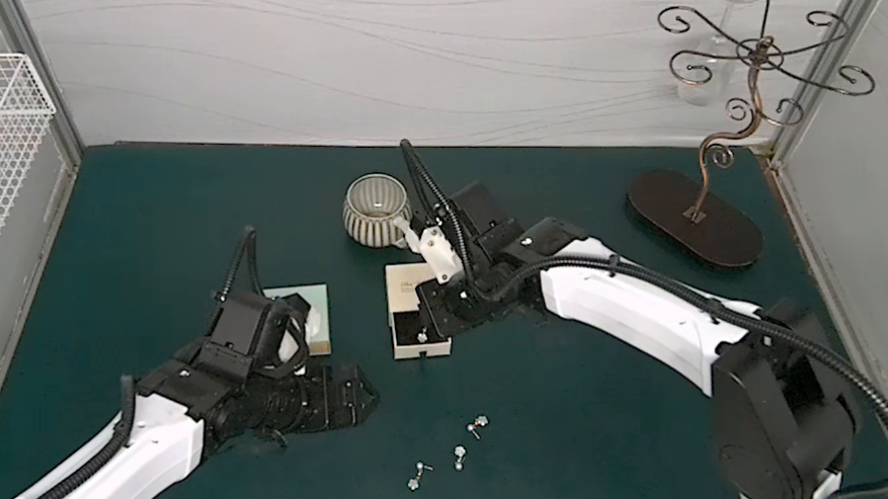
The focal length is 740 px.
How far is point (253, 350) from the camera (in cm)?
67.7
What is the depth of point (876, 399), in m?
0.456
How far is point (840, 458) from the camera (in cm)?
54.6
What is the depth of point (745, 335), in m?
0.529
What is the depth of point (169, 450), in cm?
55.1
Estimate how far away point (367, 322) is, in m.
1.027
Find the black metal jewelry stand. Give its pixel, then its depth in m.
(719, 234), 1.126 m
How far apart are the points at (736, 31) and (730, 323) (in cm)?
55.2
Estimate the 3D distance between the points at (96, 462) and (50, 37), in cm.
77.8
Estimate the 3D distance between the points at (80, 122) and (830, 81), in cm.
119.2
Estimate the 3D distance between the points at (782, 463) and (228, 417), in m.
0.417
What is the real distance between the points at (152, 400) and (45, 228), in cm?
71.1
